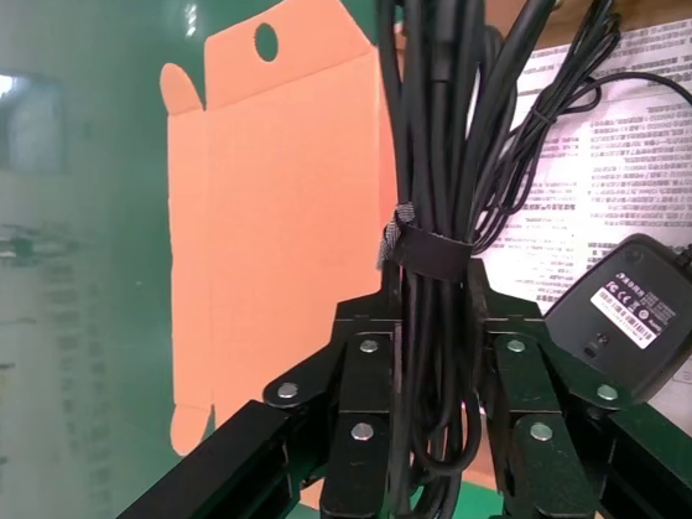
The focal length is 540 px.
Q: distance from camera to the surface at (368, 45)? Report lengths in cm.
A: 34.0cm
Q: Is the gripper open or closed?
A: It looks closed or nearly closed
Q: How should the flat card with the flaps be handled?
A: Lift it gently by an edge so that the thin flaps don't bend or tear.
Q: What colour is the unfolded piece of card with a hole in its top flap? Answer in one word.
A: Orange
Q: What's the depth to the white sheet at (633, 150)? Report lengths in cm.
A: 22.7cm
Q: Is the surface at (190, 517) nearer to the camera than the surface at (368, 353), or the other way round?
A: the surface at (190, 517)
